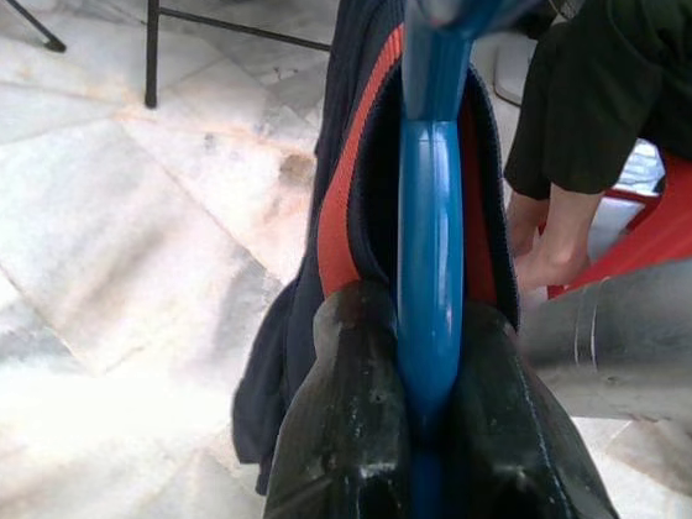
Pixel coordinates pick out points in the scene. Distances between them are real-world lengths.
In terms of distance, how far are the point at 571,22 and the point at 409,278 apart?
65.8 cm

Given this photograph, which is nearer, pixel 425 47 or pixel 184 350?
pixel 425 47

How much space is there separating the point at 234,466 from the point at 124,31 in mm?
1015

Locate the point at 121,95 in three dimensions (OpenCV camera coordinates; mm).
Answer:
(-480, -352, 1087)

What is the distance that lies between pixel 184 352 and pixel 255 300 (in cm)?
14.7

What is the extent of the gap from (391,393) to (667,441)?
3.422ft

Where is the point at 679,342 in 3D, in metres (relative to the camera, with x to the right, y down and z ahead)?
(0.192, 0.048, 0.282)

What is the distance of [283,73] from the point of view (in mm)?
1211

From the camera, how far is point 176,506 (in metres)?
0.716

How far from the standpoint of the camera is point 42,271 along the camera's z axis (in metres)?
0.864

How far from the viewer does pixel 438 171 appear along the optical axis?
6.8 cm

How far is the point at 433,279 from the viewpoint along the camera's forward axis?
0.066 m

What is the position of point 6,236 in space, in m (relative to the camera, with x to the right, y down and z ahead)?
(-0.588, -0.040, 0.887)

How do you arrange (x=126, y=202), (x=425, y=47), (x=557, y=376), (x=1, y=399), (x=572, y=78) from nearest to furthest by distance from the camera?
(x=425, y=47) < (x=557, y=376) < (x=572, y=78) < (x=1, y=399) < (x=126, y=202)

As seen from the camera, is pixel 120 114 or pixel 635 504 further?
pixel 120 114

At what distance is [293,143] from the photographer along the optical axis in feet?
3.621

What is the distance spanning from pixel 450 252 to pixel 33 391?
0.872 metres

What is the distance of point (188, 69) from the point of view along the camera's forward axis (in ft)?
3.815

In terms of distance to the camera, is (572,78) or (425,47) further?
(572,78)

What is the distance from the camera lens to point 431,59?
0.201 feet

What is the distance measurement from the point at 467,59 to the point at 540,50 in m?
0.705

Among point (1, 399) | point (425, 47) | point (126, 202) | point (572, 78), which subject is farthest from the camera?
point (126, 202)

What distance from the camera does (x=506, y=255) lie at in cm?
8.7
